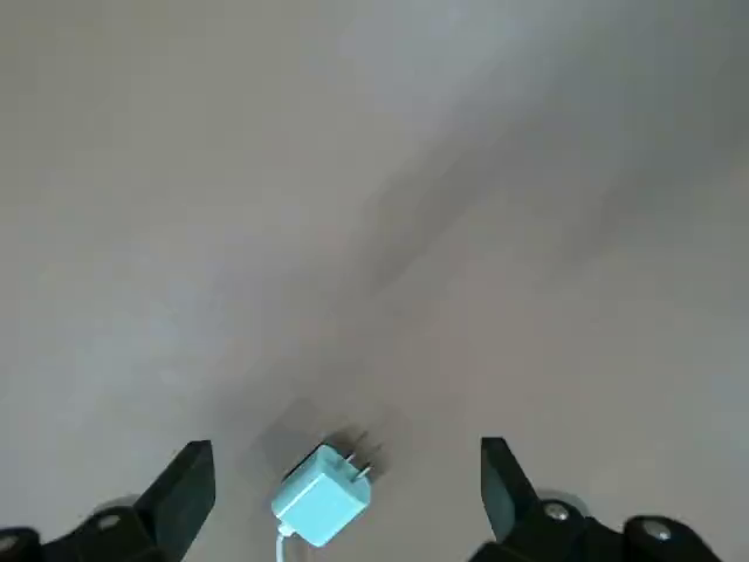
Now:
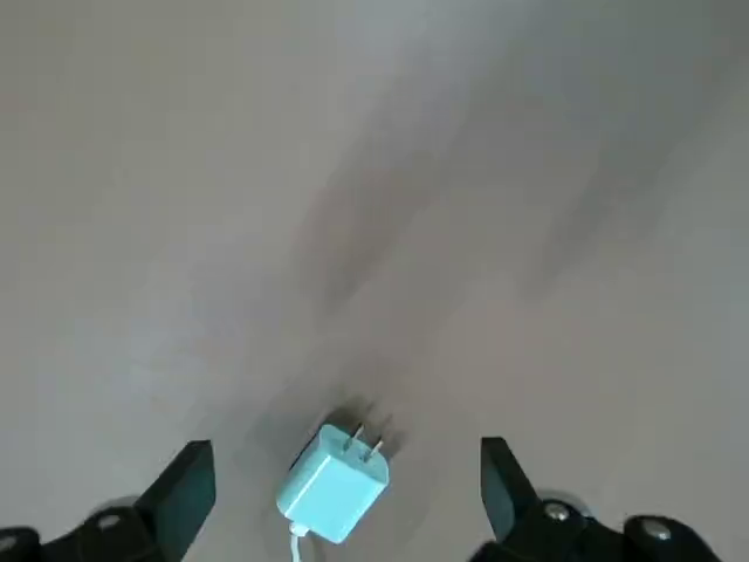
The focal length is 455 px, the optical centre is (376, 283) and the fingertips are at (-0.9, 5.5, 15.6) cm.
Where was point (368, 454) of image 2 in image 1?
[355, 477]
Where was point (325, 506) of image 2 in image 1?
[314, 514]
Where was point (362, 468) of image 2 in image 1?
[348, 488]
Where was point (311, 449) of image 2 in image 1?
[307, 465]
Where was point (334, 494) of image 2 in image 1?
[322, 507]
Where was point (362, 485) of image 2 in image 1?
[347, 502]
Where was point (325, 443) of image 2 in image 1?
[321, 461]
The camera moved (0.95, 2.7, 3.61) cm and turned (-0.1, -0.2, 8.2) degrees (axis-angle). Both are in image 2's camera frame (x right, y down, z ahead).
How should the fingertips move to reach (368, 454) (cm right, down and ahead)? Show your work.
In image 1: (355, 477)
Lens distortion: small
Corrected for the turn = (355, 477) rotated by (0.1, 0.2, -8.2) degrees = (384, 477)
Disparity in y = 477 − 454 = 23 px
Pixels from centre = 477 − 283 = 194 px
Depth = (focal length × move down − pixels from centre × move ahead) ÷ disparity = (455 × 2.7 − 194 × 3.61) ÷ 23 = (1228.5 − 700.34) ÷ 23 = 528.16 ÷ 23 = 23.0 cm
Right of the camera = (x − centre x) × depth ÷ focal length = (368 − 376) × 23.0 ÷ 455 = -0.4 cm
Down from the camera = (y − centre y) × depth ÷ focal length = (454 − 283) × 23.0 ÷ 455 = 8.6 cm
Offset = (right, down, depth) − fingertips = (-0.4, 8.6, 23.0) − (-0.9, 5.5, 15.6) = (0.5, 3.1, 7.4) cm
Between the fingers? no
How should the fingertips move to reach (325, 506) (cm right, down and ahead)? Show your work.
In image 1: (314, 514)
Lens distortion: small
Corrected for the turn = (314, 514) rotated by (0.1, 0.2, -8.2) degrees = (349, 519)
Disparity in x = 349 − 325 = 24 px
Pixels from centre = 349 − 376 = -27 px
Depth = (focal length × move right − pixels from centre × move ahead) ÷ disparity = (455 × 0.95 − (-27) × 3.61) ÷ 24 = (432.25 − (-97.47)) ÷ 24 = 529.72 ÷ 24 = 22.1 cm
Right of the camera = (x − centre x) × depth ÷ focal length = (325 − 376) × 22.1 ÷ 455 = -2.5 cm
Down from the camera = (y − centre y) × depth ÷ focal length = (506 − 283) × 22.1 ÷ 455 = 10.8 cm
Offset = (right, down, depth) − fingertips = (-2.5, 10.8, 22.1) − (-0.9, 5.5, 15.6) = (-1.6, 5.3, 6.5) cm
Between the fingers? no
